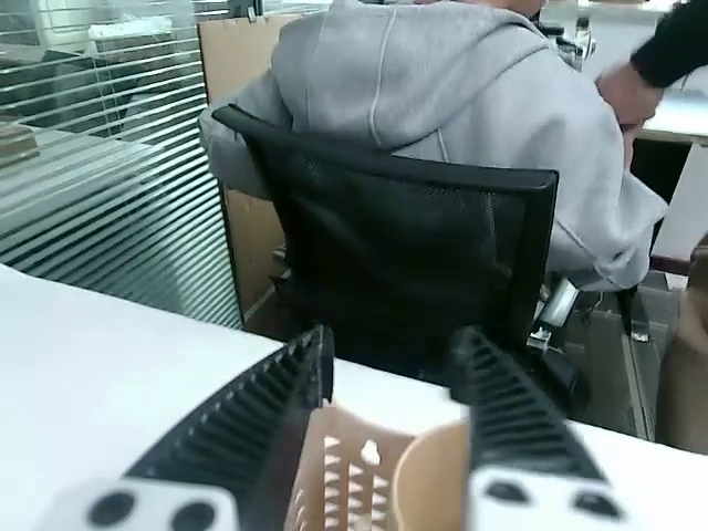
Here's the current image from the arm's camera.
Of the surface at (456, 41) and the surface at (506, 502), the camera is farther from the surface at (456, 41).
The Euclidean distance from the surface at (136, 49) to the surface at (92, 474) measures 826 millimetres.
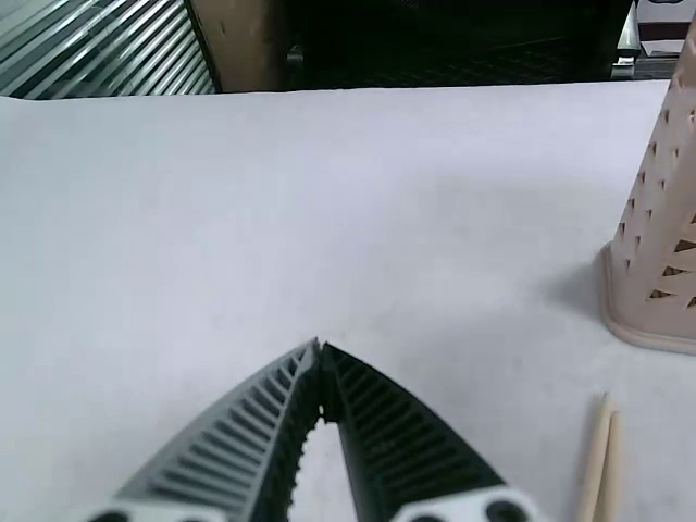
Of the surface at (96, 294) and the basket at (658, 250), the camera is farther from the surface at (96, 294).
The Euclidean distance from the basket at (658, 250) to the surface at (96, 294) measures 331 millimetres.
